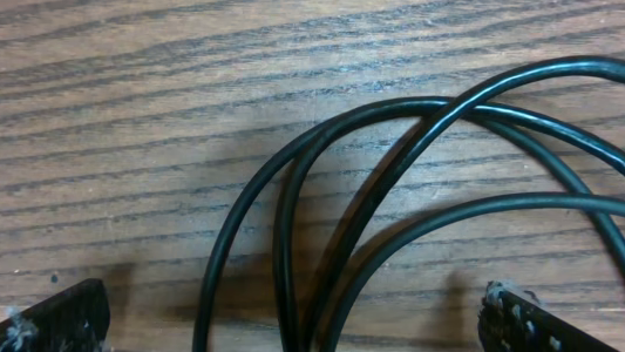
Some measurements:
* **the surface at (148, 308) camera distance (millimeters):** 110
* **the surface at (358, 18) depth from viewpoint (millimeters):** 114
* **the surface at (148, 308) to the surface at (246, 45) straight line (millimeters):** 83
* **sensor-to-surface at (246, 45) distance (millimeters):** 113
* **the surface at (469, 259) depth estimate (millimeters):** 112
